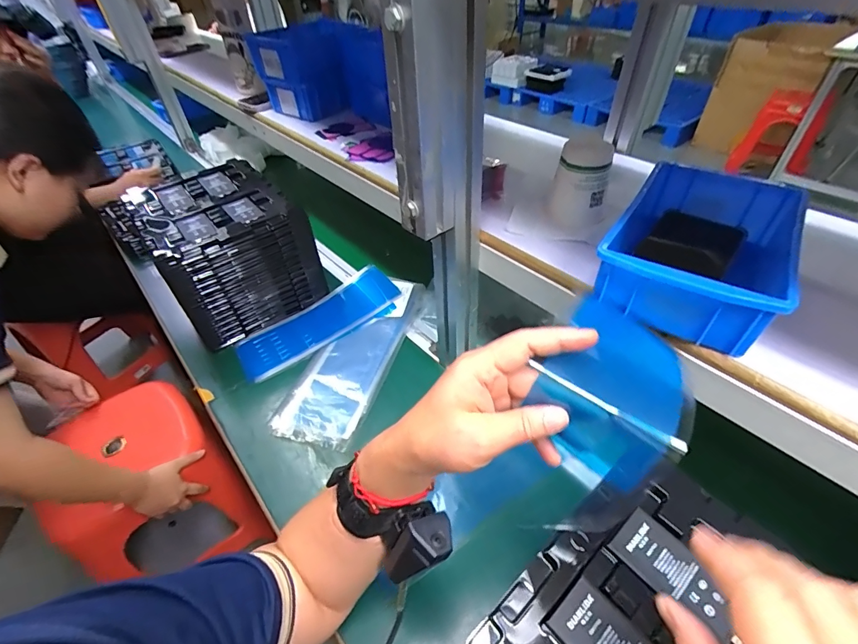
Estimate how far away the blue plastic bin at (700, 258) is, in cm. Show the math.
Edge pixels: (597, 247), (799, 289)
Actual size ≈ 19.0 cm
Size in the image = √((799 − 597)² + (289 − 247)²) = 206 px
Focal length ≈ 410 px
Distance from the camera = focal length × actual size ÷ size in the image = 410 × 19.0 ÷ 206 = 37.8 cm
